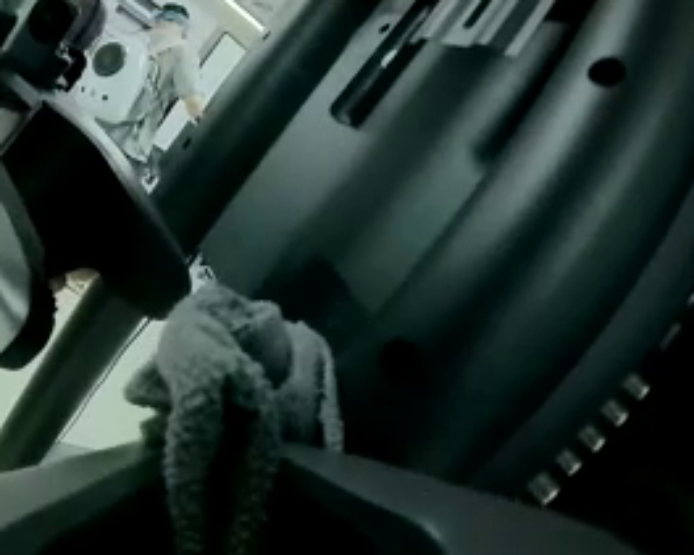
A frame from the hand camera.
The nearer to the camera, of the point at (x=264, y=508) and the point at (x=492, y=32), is the point at (x=264, y=508).
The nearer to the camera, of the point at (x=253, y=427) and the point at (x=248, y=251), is the point at (x=253, y=427).
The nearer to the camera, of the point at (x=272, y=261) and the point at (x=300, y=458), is the point at (x=300, y=458).
